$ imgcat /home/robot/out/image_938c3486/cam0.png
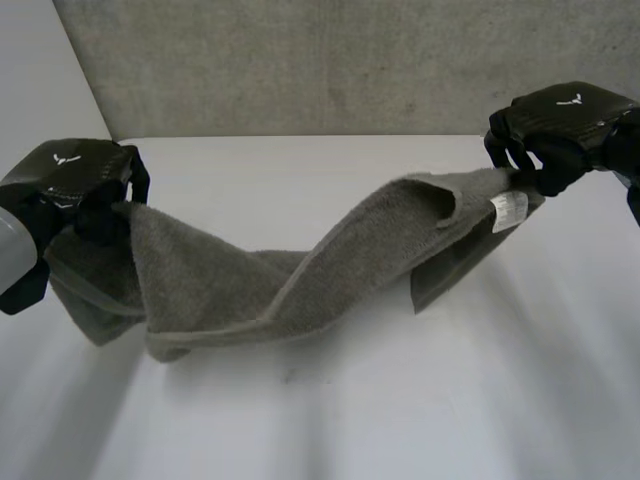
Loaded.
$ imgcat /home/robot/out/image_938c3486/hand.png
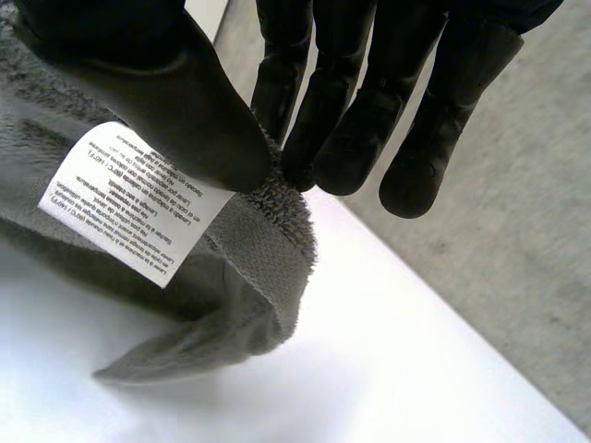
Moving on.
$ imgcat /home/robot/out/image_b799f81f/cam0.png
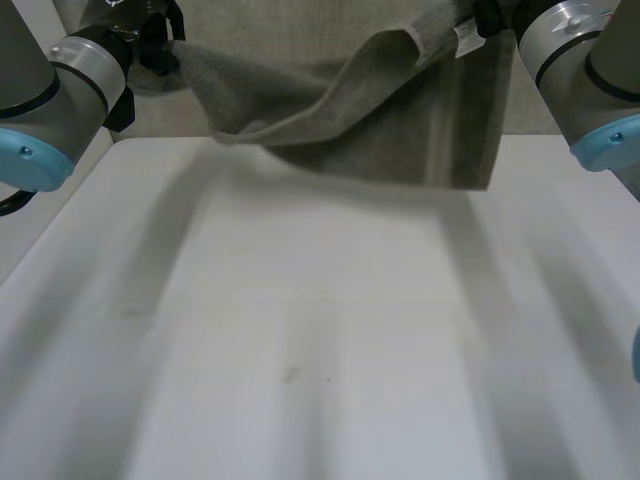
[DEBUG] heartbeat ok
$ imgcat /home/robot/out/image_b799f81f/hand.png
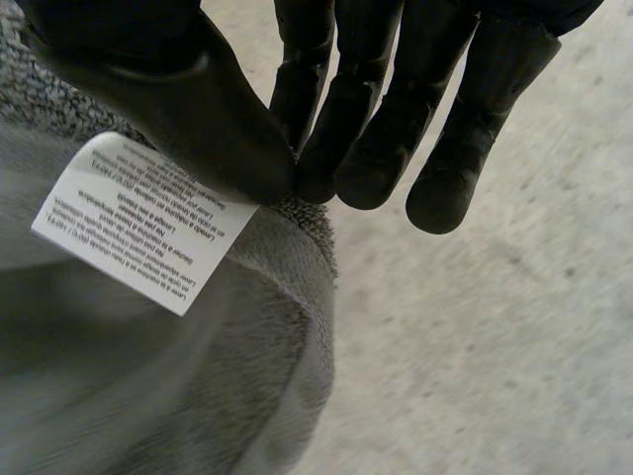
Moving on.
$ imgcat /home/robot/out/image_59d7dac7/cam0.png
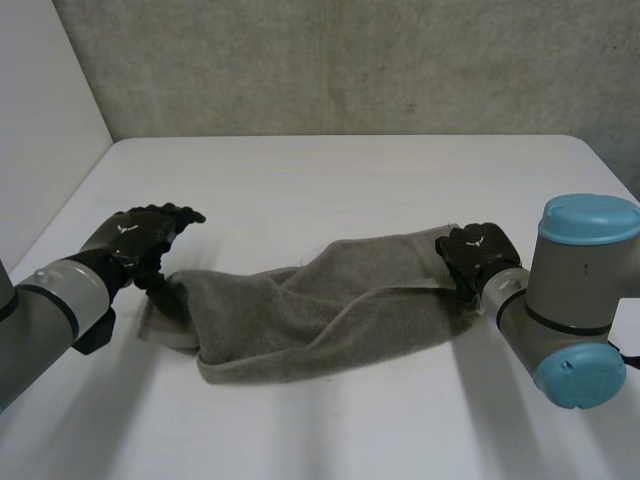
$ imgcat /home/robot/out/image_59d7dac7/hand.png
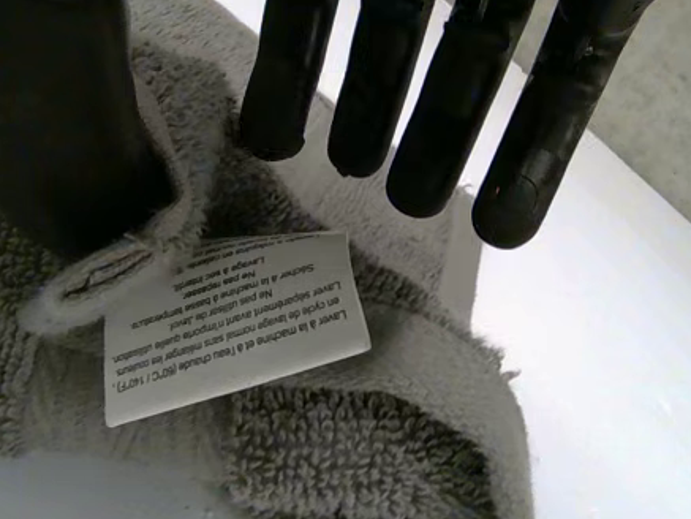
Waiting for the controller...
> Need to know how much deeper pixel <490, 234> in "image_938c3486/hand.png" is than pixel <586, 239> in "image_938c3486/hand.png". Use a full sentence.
The depth of pixel <490, 234> in "image_938c3486/hand.png" exceeds that of pixel <586, 239> in "image_938c3486/hand.png" by 8.2 centimetres.
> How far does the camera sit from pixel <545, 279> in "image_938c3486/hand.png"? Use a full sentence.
The distance from the camera to pixel <545, 279> in "image_938c3486/hand.png" comes out to 56.7 centimetres.
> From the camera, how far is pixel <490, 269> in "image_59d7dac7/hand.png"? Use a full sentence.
In camera coordinates, pixel <490, 269> in "image_59d7dac7/hand.png" has a depth of 27.6 centimetres.
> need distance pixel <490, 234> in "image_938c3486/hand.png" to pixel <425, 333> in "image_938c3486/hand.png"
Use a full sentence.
The 3D distance between pixel <490, 234> in "image_938c3486/hand.png" and pixel <425, 333> in "image_938c3486/hand.png" comes to 20.5 centimetres.
